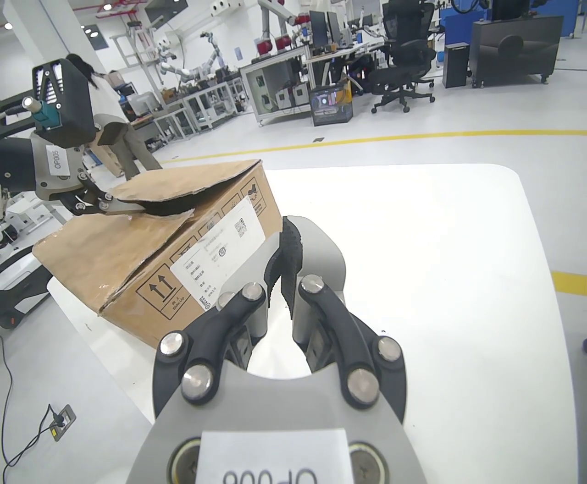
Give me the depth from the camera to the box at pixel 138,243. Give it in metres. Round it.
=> Roughly 0.23 m.
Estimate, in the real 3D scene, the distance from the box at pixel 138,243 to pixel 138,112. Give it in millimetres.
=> About 5305 mm apart.
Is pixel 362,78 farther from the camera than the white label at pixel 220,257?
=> Yes.
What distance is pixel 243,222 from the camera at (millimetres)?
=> The camera is 293 mm from pixel 243,222.
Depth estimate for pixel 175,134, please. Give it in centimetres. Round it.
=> It's about 458 cm away.
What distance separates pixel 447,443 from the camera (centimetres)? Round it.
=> It's roughly 16 cm from the lens.
